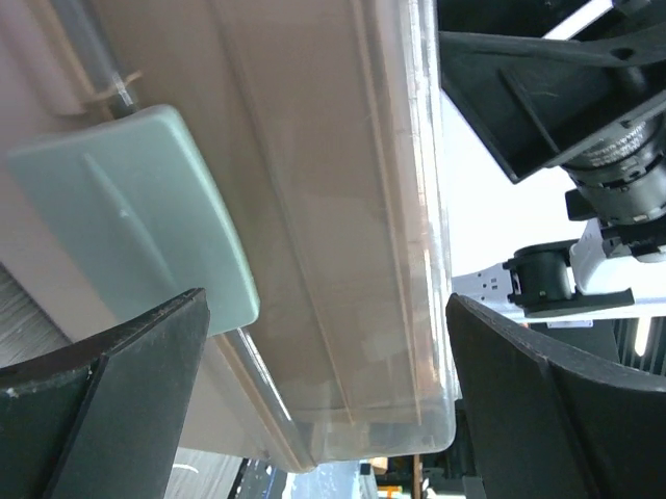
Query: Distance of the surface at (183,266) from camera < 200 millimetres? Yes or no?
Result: yes
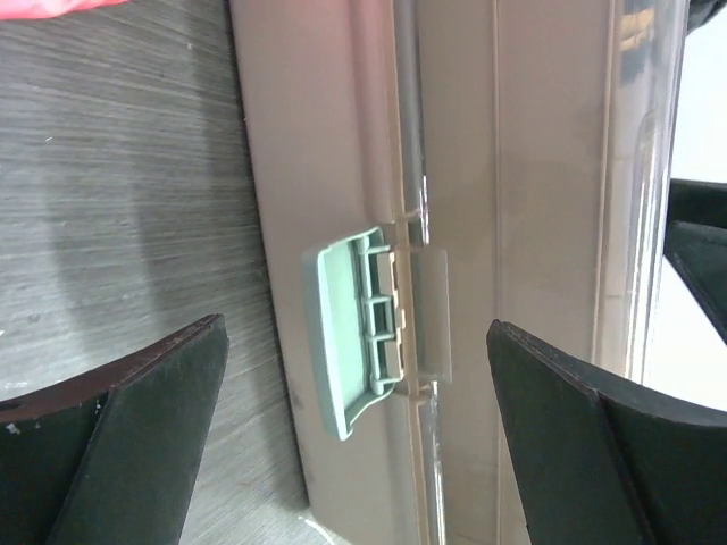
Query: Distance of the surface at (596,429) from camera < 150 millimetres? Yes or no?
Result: yes
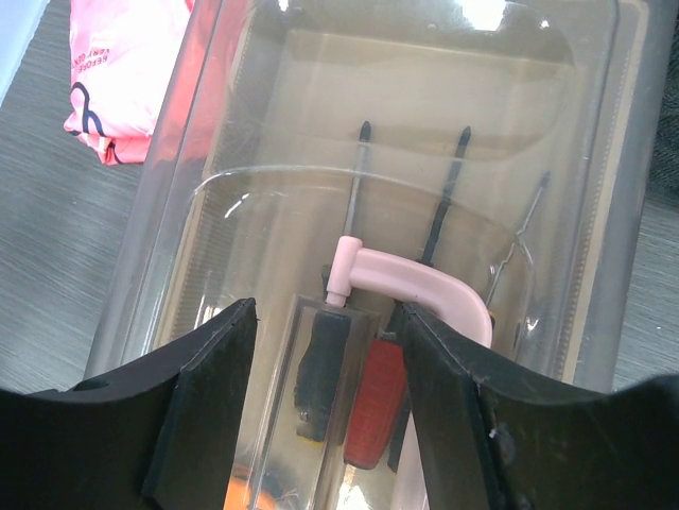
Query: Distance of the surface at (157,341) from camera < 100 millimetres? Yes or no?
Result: no
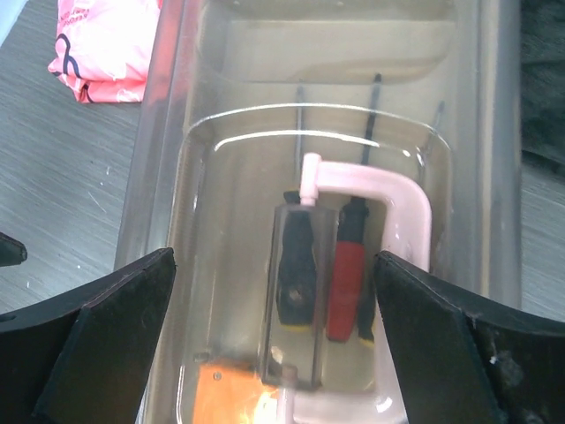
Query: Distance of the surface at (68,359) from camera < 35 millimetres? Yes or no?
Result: no
